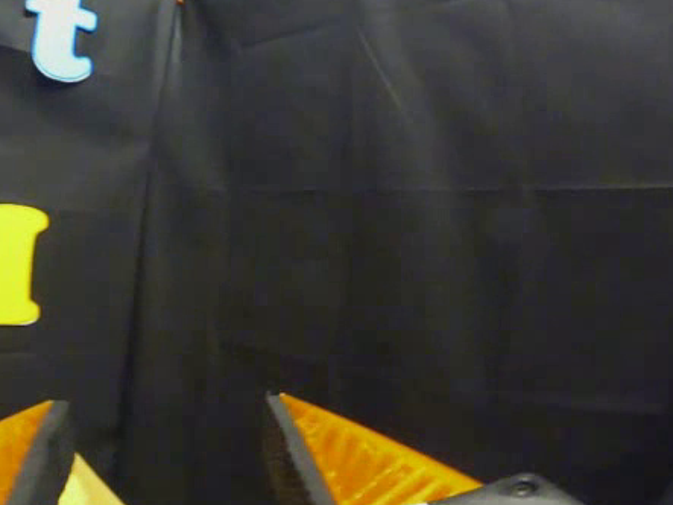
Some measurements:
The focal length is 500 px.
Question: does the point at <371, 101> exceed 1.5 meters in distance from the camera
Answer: No

